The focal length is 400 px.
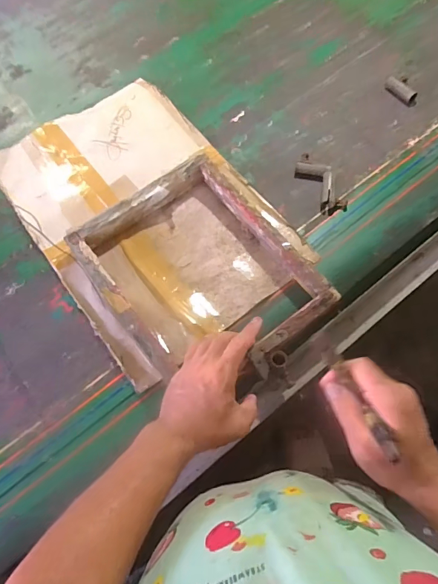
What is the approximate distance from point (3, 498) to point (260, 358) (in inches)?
14.89

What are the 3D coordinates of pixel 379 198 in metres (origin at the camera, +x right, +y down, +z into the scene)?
(0.272, -0.159, 0.687)

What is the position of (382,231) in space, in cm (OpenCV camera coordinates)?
(27.0, -10.0, 66.7)

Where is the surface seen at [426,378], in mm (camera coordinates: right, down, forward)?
(774, 321, 1505)

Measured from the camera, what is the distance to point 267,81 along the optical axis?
0.803 meters

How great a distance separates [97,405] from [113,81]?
2.144ft

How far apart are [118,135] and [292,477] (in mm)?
639

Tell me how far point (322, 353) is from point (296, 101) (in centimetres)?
50.0

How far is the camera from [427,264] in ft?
2.081

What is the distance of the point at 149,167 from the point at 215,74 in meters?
0.264

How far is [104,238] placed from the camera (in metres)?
0.644

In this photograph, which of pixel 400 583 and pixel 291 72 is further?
pixel 291 72

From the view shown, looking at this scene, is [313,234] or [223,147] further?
[223,147]

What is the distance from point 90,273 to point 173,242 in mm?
145

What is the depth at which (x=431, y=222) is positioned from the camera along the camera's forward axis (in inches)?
26.21

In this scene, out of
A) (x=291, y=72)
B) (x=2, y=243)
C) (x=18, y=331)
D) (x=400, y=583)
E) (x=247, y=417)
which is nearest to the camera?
(x=400, y=583)

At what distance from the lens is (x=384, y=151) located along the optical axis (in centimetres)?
71.7

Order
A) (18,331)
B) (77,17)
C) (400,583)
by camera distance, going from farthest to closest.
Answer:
(77,17) > (18,331) > (400,583)

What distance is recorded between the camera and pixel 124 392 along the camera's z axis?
22.18 inches

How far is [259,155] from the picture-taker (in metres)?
0.732

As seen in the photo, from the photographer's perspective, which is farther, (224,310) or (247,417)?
(224,310)

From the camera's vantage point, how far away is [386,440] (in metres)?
0.360

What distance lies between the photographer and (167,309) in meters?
0.610
